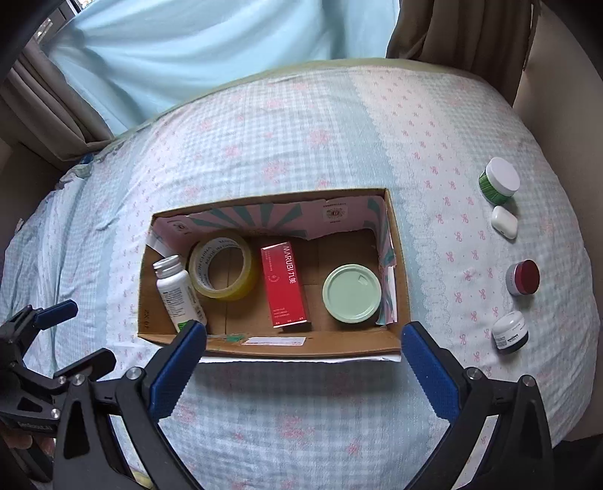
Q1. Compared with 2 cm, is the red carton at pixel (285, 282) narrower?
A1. No

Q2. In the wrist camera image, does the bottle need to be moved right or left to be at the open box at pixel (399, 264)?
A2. Right

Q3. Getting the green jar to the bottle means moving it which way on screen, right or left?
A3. Left

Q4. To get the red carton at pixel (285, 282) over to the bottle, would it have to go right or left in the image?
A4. Left

